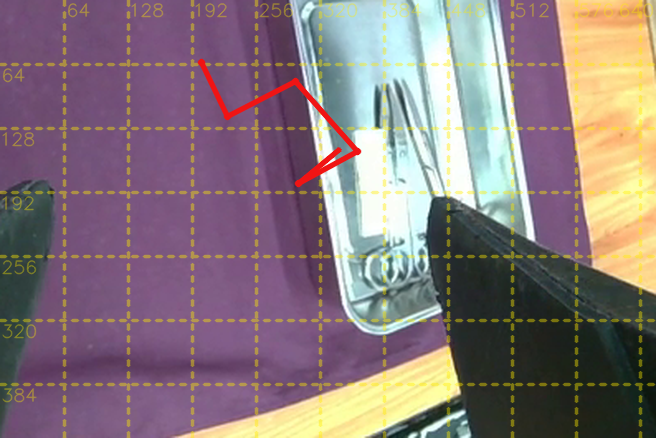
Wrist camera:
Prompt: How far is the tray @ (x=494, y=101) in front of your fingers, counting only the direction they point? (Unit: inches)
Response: 8.6 inches

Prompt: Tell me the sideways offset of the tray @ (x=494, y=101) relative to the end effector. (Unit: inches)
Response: 6.7 inches right

